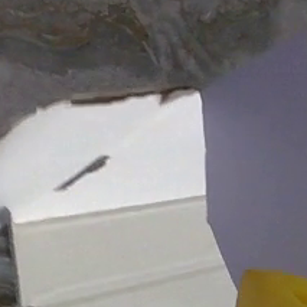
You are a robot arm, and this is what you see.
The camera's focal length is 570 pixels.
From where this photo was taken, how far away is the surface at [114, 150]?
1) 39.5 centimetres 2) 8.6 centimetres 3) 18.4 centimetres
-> 3) 18.4 centimetres
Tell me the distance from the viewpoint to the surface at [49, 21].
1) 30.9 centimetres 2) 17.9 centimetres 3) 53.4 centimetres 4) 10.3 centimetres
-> 1) 30.9 centimetres
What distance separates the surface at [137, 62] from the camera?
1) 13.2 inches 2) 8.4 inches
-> 1) 13.2 inches
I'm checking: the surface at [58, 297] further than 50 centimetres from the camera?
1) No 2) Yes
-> 1) No
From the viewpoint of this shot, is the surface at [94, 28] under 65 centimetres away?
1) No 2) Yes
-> 2) Yes
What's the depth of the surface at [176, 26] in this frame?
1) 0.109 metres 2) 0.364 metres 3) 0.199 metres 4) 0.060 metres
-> 2) 0.364 metres
